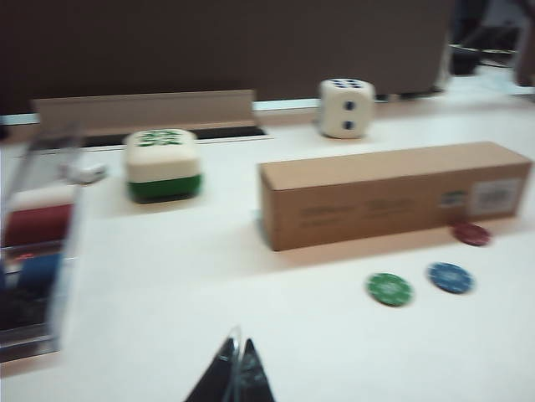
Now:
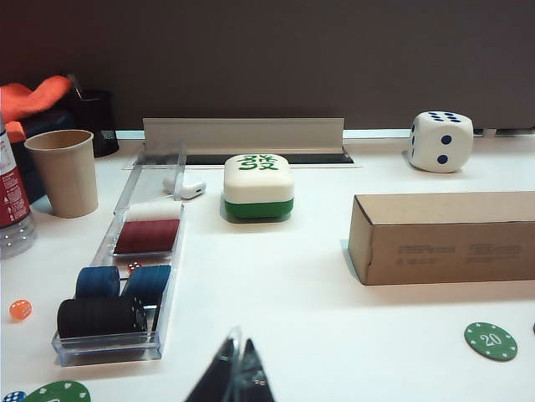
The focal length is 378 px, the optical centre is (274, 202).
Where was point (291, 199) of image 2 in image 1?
[197, 174]
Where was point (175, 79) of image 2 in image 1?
[64, 53]
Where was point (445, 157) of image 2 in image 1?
[349, 123]
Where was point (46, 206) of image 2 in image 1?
out of view
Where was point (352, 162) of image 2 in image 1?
[263, 133]
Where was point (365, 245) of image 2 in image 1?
[271, 212]
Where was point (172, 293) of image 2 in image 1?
[69, 282]
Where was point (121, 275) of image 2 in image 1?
[11, 269]
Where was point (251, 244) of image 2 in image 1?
[158, 223]
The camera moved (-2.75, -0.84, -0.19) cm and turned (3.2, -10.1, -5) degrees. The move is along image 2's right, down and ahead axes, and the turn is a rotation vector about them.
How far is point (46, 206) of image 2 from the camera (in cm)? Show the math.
Match in image 1: out of view, so can't triangulate
Depth ≈ 50.2 cm
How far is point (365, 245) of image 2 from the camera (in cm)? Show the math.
Match in image 1: (271, 212)
Lens distortion: small
With the camera's turn undone = (271, 212) rotated by (-3.2, 10.1, 5) degrees = (336, 236)
Disparity in x = 336 - 365 = -29 px
Pixels from centre = 336 - 274 = 62 px
Depth = (focal length · move right - pixels from centre · move ahead) / disparity = (378 · (-2.75) - 62 · (-0.19)) / (-29) = (-1039.5 - (-11.78)) / (-29) = -1027.72 / (-29) = 35.4 cm
